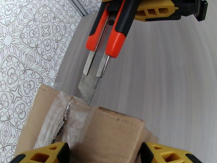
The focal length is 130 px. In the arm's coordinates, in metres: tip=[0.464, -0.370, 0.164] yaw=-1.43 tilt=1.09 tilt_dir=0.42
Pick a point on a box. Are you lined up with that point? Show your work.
Box: pixel (108, 141)
Going straight down, the gripper lands at: (106, 150)
Offset right in the image ≈ 0.006 m
Offset up in the image ≈ 0.006 m
Image right, in the arm's axes = (cos(yaw), sin(yaw)) = (cos(-1.43), sin(-1.43)) = (0.140, -0.990)
Image up, in the arm's axes = (-sin(yaw), cos(yaw)) = (0.990, 0.140)
Move = offset right · image right + offset up · image up = 0.006 · (0.140, -0.990) + 0.006 · (0.990, 0.140) = (0.007, -0.005) m
New position = tip + move = (0.464, -0.370) + (0.007, -0.005) = (0.471, -0.375) m
Length of the move = √(0.007² + (-0.005)²) = 0.009 m
Lined up (within 0.02 m)? 0.009 < 0.02, so yes
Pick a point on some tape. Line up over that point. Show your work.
Tape: pixel (74, 120)
Going straight down, the gripper lands at: (106, 150)
Offset right in the image ≈ -0.023 m
Offset up in the image ≈ 0.024 m
Image right, in the arm's axes = (cos(yaw), sin(yaw)) = (cos(-1.43), sin(-1.43)) = (0.140, -0.990)
Image up, in the arm's axes = (-sin(yaw), cos(yaw)) = (0.990, 0.140)
Move = offset right · image right + offset up · image up = -0.023 · (0.140, -0.990) + 0.024 · (0.990, 0.140) = (0.021, 0.026) m
New position = tip + move = (0.464, -0.370) + (0.021, 0.026) = (0.485, -0.344) m
Length of the move = √(0.021² + 0.026²) = 0.033 m
Already lined up (within 0.02 m)? 0.033 ≥ 0.02, so no
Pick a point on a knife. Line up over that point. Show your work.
Knife: pixel (117, 27)
Going straight down, the gripper lands at: (106, 150)
Offset right in the image ≈ 0.029 m
Offset up in the image ≈ 0.081 m
Image right, in the arm's axes = (cos(yaw), sin(yaw)) = (cos(-1.43), sin(-1.43)) = (0.140, -0.990)
Image up, in the arm's axes = (-sin(yaw), cos(yaw)) = (0.990, 0.140)
Move = offset right · image right + offset up · image up = 0.029 · (0.140, -0.990) + 0.081 · (0.990, 0.140) = (0.084, -0.017) m
New position = tip + move = (0.464, -0.370) + (0.084, -0.017) = (0.548, -0.387) m
Length of the move = √(0.084² + (-0.017)²) = 0.086 m
Already lined up (within 0.02 m)? 0.086 ≥ 0.02, so no
